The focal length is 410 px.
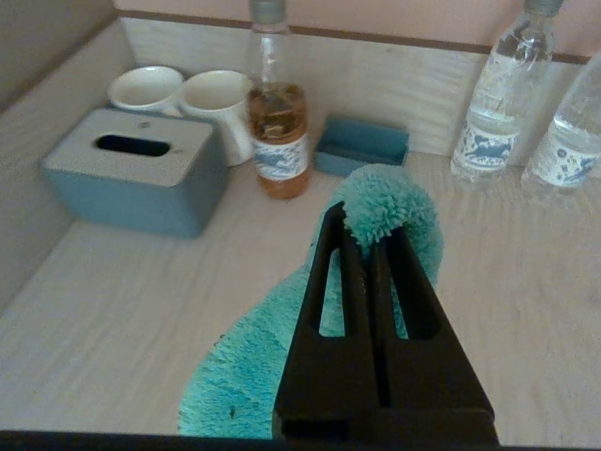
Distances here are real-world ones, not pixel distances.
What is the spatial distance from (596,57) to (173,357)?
0.49 meters

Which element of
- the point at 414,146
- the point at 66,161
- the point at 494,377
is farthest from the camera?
the point at 414,146

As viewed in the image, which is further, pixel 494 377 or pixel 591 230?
pixel 591 230

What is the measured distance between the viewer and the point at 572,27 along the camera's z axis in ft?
1.33

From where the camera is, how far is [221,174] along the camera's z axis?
50.4cm

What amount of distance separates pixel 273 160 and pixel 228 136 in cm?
7.5

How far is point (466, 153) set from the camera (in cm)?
47.2

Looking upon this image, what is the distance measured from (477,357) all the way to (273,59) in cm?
33.6

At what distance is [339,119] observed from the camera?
1.703ft

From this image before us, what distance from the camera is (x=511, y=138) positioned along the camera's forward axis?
435mm

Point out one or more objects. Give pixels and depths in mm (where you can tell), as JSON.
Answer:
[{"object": "teal-green cloth", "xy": [389, 200]}, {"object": "grey tissue box", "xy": [134, 169], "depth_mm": 427}, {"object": "amber bottle", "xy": [278, 132], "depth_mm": 433}, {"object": "tabletop", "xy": [580, 300], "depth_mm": 397}, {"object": "teal tray", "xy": [359, 147], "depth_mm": 524}]

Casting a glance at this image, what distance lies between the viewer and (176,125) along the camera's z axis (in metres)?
0.47

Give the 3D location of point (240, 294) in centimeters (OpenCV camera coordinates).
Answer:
(-6.2, 7.2, 42.7)

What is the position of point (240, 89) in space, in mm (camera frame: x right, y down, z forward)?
(-73, -168, 510)

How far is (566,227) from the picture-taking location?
18.04 inches

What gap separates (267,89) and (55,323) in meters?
0.32

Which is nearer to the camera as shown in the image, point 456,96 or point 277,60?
point 277,60

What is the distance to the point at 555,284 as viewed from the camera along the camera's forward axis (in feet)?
1.35
